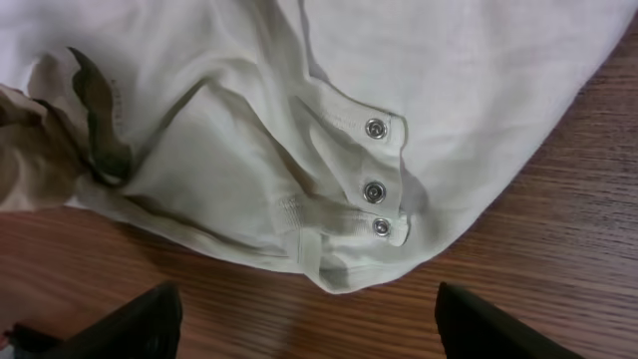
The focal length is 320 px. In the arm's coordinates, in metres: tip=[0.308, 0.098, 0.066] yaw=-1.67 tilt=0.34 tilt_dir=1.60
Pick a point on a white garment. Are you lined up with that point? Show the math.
White garment: at (253, 83)
Spot straight below the gripper: (364, 189)
Gap right in the image: about -0.060 m
Gap up in the image: about 0.043 m
Image right, in the arm's axes = (cos(yaw), sin(yaw)) = (cos(-1.67), sin(-1.67)) = (-0.099, -0.995)
Image up, in the arm's axes = (-sin(yaw), cos(yaw)) = (0.995, -0.099)
Move = gap right * image right + gap up * image up = -0.060 * (-0.099, -0.995) + 0.043 * (0.995, -0.099) = (0.049, 0.055) m
Goal = tip + move = (0.308, 0.098) + (0.049, 0.055) = (0.357, 0.153) m
Distance to move = sqrt(0.049^2 + 0.055^2) = 0.074 m
Lined up (within 0.02 m)? 0.074 >= 0.02, so no
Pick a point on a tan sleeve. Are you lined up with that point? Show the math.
Tan sleeve: at (41, 166)
Spot straight below the gripper: (364, 189)
Gap right in the image: about -0.213 m
Gap up in the image: about -0.017 m (measured in the arm's xy plane; from this camera angle, the point appears above the landing spot)
Image right, in the arm's axes = (cos(yaw), sin(yaw)) = (cos(-1.67), sin(-1.67)) = (-0.099, -0.995)
Image up, in the arm's axes = (-sin(yaw), cos(yaw)) = (0.995, -0.099)
Move = gap right * image right + gap up * image up = -0.213 * (-0.099, -0.995) + (-0.017) * (0.995, -0.099) = (0.004, 0.214) m
Goal = tip + move = (0.308, 0.098) + (0.004, 0.214) = (0.312, 0.312) m
Distance to move = sqrt(0.004^2 + 0.214^2) = 0.214 m
Lined up (within 0.02 m)? 0.214 >= 0.02, so no
